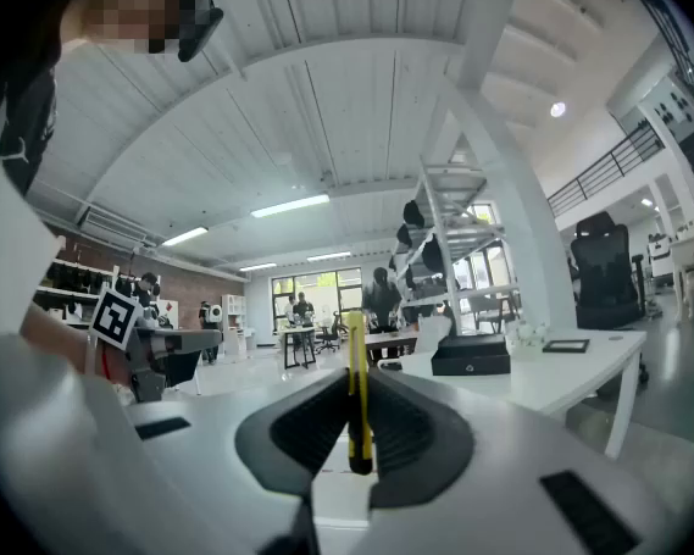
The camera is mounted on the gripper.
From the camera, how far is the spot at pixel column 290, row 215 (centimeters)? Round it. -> 350 centimeters
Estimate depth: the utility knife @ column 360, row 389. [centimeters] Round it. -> 10 centimeters
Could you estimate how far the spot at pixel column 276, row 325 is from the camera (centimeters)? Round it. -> 501 centimeters
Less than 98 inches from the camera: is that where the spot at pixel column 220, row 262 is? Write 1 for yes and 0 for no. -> 0
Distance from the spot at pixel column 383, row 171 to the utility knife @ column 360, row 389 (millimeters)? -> 2986 millimeters
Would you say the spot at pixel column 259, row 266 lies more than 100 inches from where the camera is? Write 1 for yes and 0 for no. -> 1
